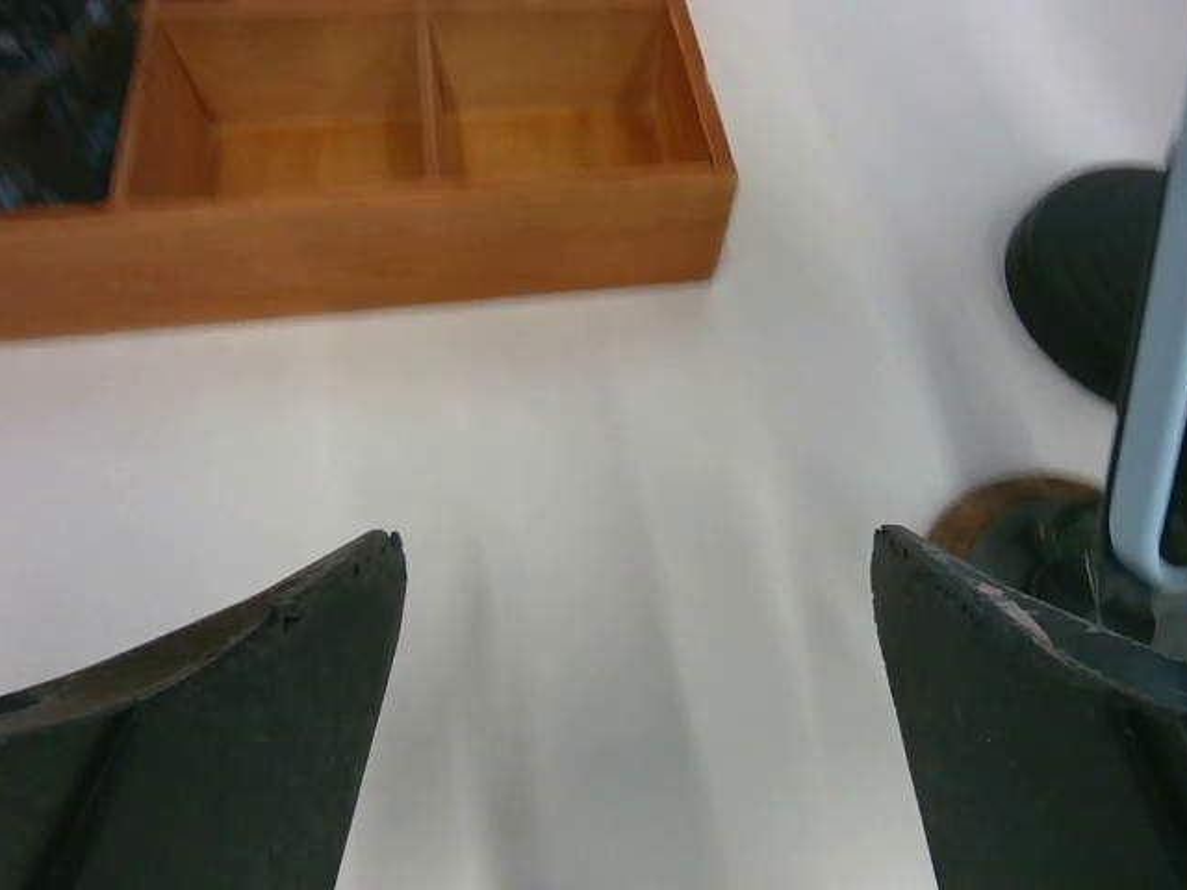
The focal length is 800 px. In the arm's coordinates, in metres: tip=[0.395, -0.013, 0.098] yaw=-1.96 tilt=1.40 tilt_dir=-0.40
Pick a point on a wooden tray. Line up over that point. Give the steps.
Wooden tray: at (395, 152)
Spot straight below the gripper: (623, 659)
Error right in the image ≈ -0.084 m
Error up in the image ≈ 0.178 m
Image right, in the arm's axes = (cos(yaw), sin(yaw)) = (cos(-1.96), sin(-1.96)) = (-0.379, -0.925)
Image up, in the arm's axes = (-sin(yaw), cos(yaw)) = (0.925, -0.379)
Move = error right × image right + error up × image up = -0.084 × (-0.379, -0.925) + 0.178 × (0.925, -0.379) = (0.196, 0.010) m
Goal = tip + move = (0.395, -0.013) + (0.196, 0.010) = (0.591, -0.003) m
Distance to move = √(0.196² + 0.010²) = 0.196 m
Lined up before the move (within 0.02 m)? 0.196 ≥ 0.02, so no
